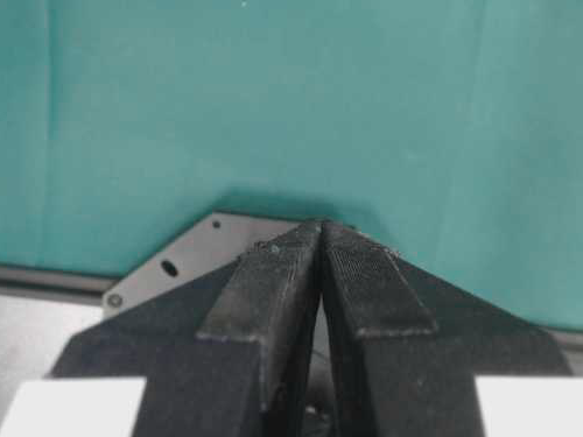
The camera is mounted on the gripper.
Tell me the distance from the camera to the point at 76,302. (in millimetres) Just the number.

476

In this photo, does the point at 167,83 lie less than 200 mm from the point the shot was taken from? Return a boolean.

False

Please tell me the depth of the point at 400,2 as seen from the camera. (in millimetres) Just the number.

420

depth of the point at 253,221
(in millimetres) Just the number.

447

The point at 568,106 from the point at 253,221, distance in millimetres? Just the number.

200

